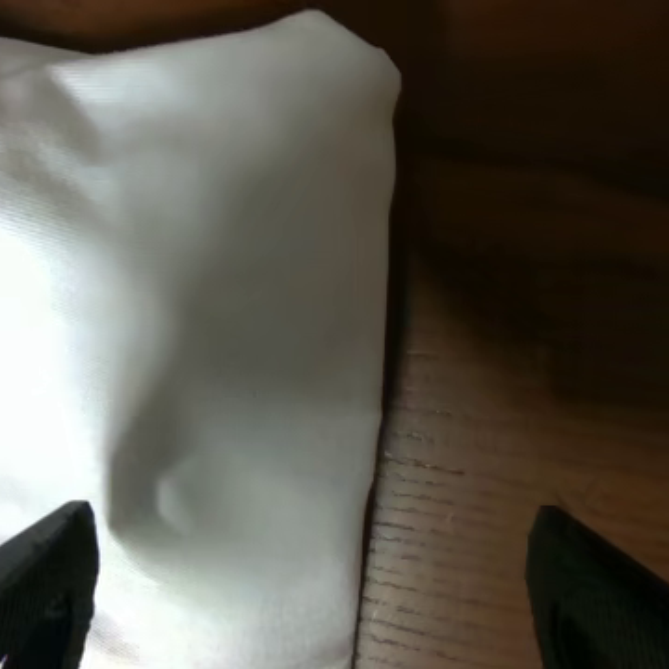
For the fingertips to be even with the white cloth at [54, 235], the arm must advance 4 cm.
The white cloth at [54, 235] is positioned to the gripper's left.
